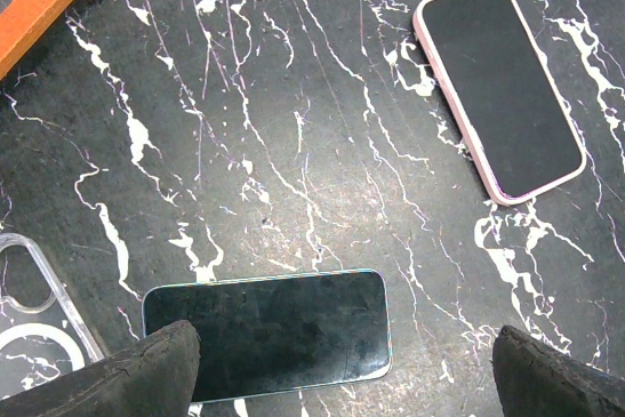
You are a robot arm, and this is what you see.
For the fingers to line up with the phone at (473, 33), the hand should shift 8.5cm to the right.
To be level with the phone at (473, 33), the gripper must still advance 25.8cm.
